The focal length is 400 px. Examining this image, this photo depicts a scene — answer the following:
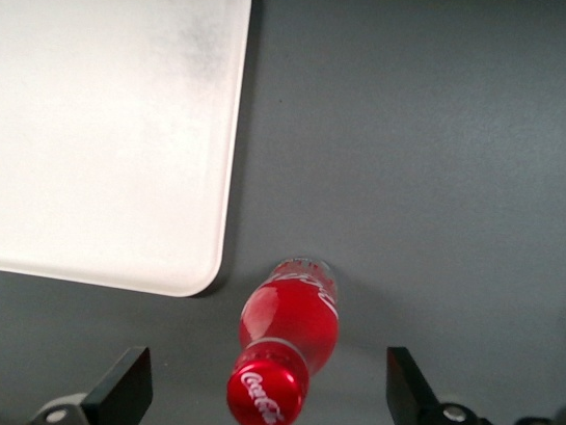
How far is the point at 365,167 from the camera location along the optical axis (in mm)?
313

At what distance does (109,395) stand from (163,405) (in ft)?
0.83

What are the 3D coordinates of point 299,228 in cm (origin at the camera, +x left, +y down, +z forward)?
(-1.3, 1.2, 31.9)

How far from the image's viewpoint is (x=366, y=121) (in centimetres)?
31.3

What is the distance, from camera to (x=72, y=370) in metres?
0.34

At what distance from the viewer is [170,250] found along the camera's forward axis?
0.33m

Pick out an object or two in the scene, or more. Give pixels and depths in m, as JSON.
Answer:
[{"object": "red cap", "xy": [267, 395], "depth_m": 0.136}]

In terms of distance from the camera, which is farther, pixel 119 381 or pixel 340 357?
pixel 340 357

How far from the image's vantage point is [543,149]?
300mm

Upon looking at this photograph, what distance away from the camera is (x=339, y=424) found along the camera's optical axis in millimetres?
317

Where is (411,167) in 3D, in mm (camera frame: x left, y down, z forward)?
(-100, -35, 310)

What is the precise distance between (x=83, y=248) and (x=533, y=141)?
0.37 metres

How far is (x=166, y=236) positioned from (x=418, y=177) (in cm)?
20.6

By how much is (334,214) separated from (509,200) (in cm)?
13.4

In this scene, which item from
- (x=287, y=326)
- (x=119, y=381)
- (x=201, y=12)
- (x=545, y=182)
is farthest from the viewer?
(x=201, y=12)

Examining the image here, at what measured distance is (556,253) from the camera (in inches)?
11.82

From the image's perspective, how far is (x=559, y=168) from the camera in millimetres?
299

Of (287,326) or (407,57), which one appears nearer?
(287,326)
